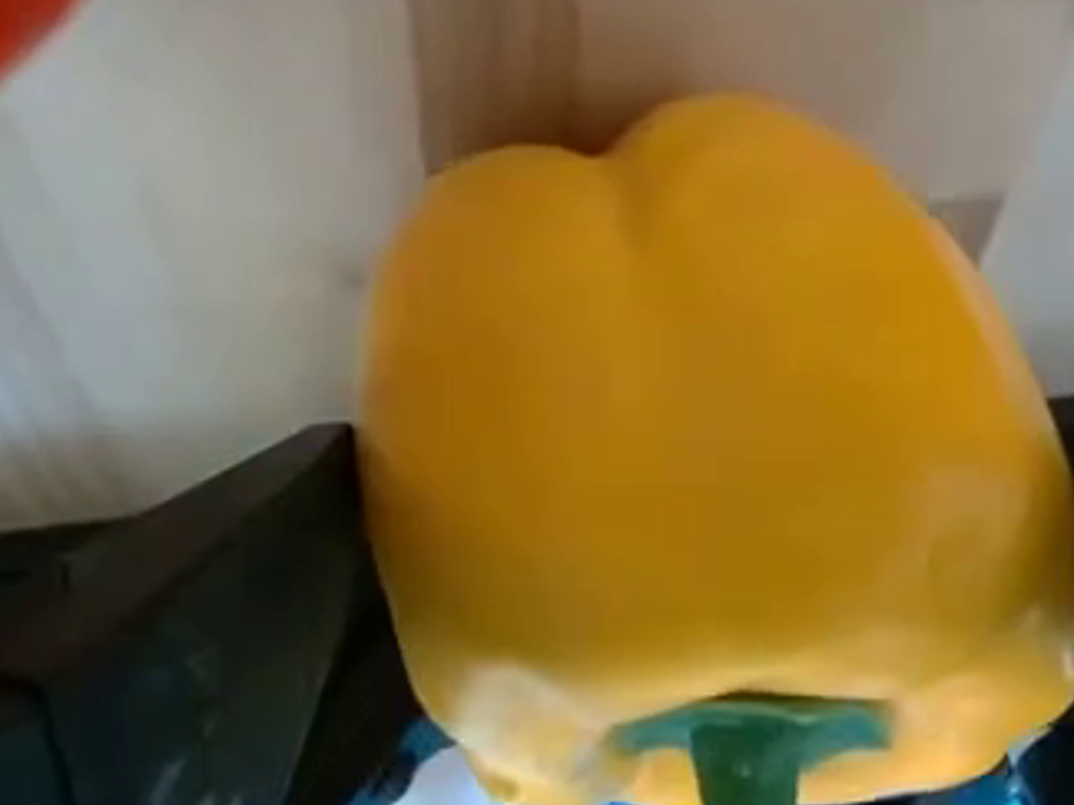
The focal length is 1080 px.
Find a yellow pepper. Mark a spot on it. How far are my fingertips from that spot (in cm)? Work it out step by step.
Where the fingertips would meet: at (731, 477), depth ≈ 10.9 cm
Yellow pepper: at (717, 452), depth ≈ 8.2 cm
Forward = object depth - fingertip depth = 8.2 - 10.9 = -2.7 cm
Right of the fingertips ≈ -0.4 cm
Down from the fingertips ≈ -0.6 cm
Distance = √(forward² + right² + down²) = √((-2.7)² + (-0.4)² + (-0.6)²) = 2.8 cm
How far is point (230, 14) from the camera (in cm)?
11.8
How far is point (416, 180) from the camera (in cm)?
14.0
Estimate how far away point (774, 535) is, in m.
0.079
